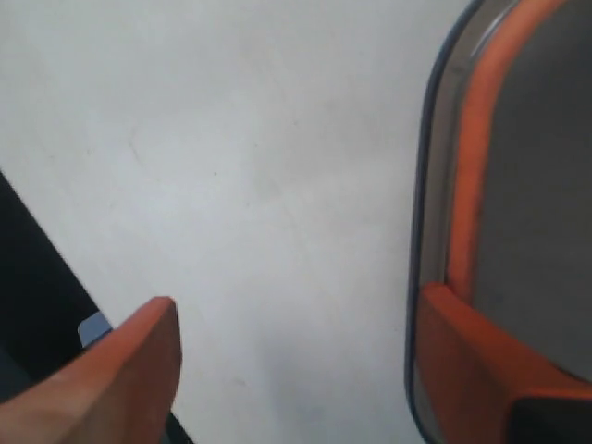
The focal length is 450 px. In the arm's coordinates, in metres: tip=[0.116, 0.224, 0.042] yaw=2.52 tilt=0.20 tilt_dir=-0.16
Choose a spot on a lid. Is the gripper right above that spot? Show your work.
Lid: at (532, 166)
Going straight down, the gripper lands at: (324, 229)
Error right in the picture ≈ 0.061 m
Error up in the picture ≈ 0.035 m
Picture right, in the arm's axes = (cos(yaw), sin(yaw)) = (cos(2.52), sin(2.52)) = (-0.813, 0.582)
Picture up, in the arm's axes = (-sin(yaw), cos(yaw)) = (-0.582, -0.813)
Move = error right × picture right + error up × picture up = 0.061 × (-0.813, 0.582) + 0.035 × (-0.582, -0.813) = (-0.070, 0.007) m
New position = tip + move = (0.116, 0.224) + (-0.070, 0.007) = (0.046, 0.231) m
Length of the move = √((-0.070)² + 0.007²) = 0.070 m
Lined up (within 0.02 m)? 0.070 ≥ 0.02, so no
